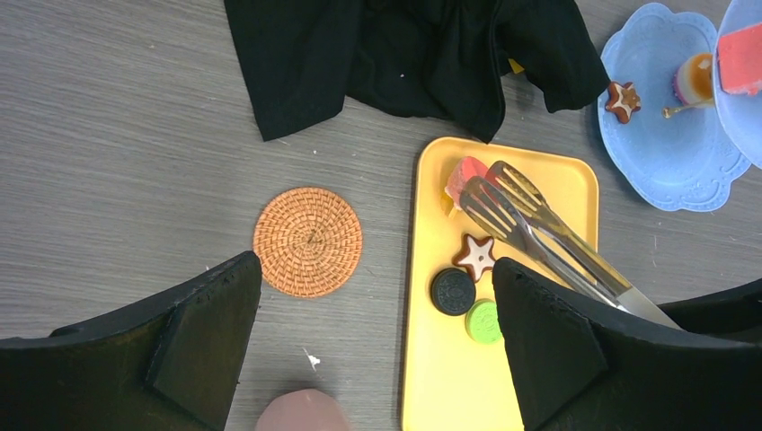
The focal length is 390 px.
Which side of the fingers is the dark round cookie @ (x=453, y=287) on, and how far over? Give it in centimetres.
The side-to-side move that centers the gripper on the dark round cookie @ (x=453, y=287) is 7.2 centimetres right.
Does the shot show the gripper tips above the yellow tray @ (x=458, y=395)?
Yes.
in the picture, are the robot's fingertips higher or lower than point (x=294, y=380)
In the picture, the robot's fingertips appear higher than point (x=294, y=380).
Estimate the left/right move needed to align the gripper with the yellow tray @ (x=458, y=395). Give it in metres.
To line the gripper up with the yellow tray @ (x=458, y=395), it needs to move 0.079 metres right.
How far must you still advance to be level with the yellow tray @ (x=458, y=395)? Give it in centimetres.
The fingertips would draw even with the yellow tray @ (x=458, y=395) after a forward move of 2.8 centimetres.
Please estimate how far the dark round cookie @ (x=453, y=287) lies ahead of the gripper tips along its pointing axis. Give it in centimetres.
Depth-wise, along the approach, the dark round cookie @ (x=453, y=287) lies in front of the fingers by 10.6 centimetres.
